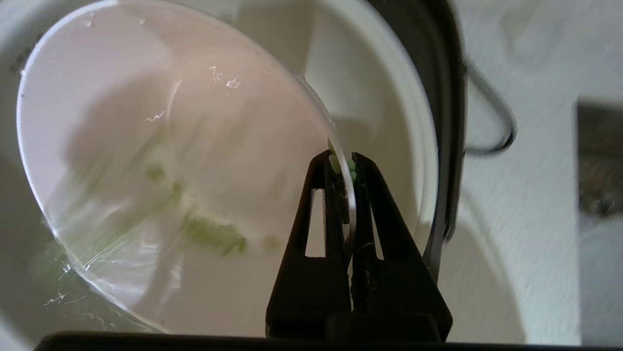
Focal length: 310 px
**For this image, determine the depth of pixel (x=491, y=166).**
34.3 centimeters.

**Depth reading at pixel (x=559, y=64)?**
37.6 centimeters.

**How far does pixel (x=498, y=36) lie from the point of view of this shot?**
36.9 centimeters.

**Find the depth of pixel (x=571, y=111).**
36.9 centimeters.

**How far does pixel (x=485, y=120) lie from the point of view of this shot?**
35.2 centimeters.

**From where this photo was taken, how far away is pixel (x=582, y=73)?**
37.9 centimeters.

